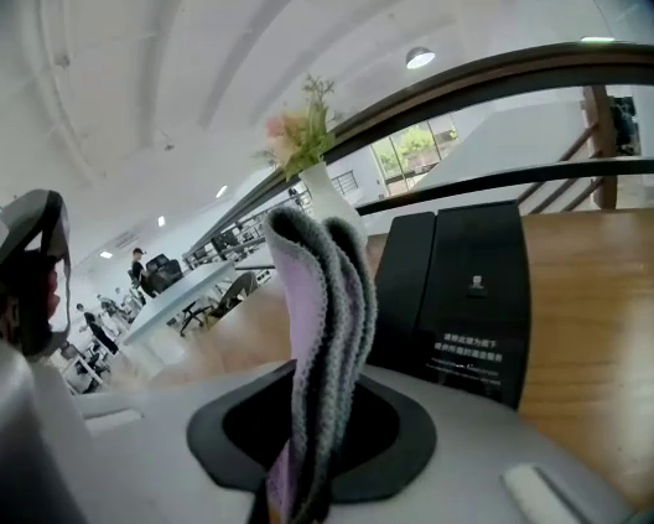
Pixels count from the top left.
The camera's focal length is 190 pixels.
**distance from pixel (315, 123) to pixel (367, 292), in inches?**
About 12.2 in.

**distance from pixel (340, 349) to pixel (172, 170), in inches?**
About 254.8 in.

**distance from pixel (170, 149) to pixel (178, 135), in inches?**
About 17.8 in.

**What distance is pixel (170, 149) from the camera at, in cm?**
About 350.1 cm.

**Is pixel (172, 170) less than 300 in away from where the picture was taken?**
Yes.

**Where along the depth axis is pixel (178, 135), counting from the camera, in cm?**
About 335.2 cm.

